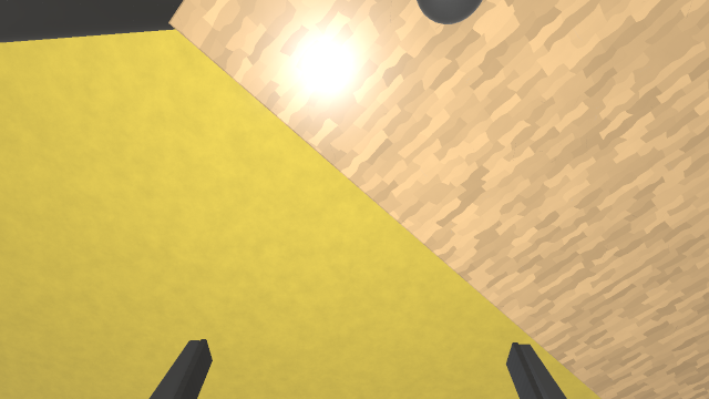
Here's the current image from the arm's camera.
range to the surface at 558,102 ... 42.9 cm
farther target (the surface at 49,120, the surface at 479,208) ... the surface at 49,120
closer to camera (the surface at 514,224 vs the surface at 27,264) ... the surface at 514,224
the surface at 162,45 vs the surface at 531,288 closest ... the surface at 531,288
